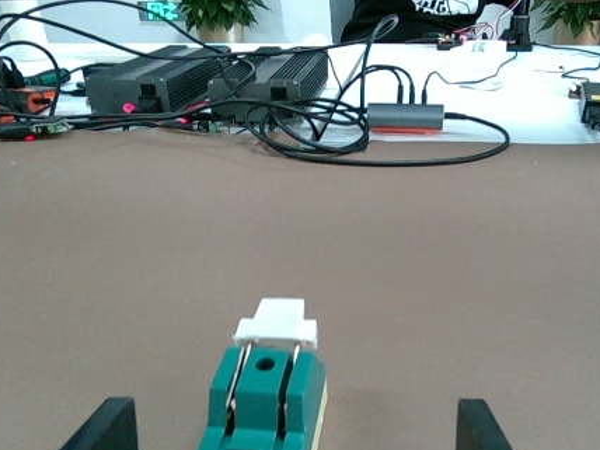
Q1. Estimate the camera's range to the surface at [428, 182]. Report lengths in cm.
A1. 52.1

Q2. Tell me how far into the scene the surface at [156, 424] sits, measured from the camera. Report lengths in cm.
A2. 27.8

Q3. how far apart the surface at [428, 182] and the surface at [529, 84]
Report lengths in cm.
A3. 47.6

Q4. Depth of the surface at [579, 346] from the viewer? Report lengths in cm.
A4. 30.4

Q5. How far does the surface at [84, 449] sit from the surface at [156, 424]? Report lengths in cm.
A5. 16.2

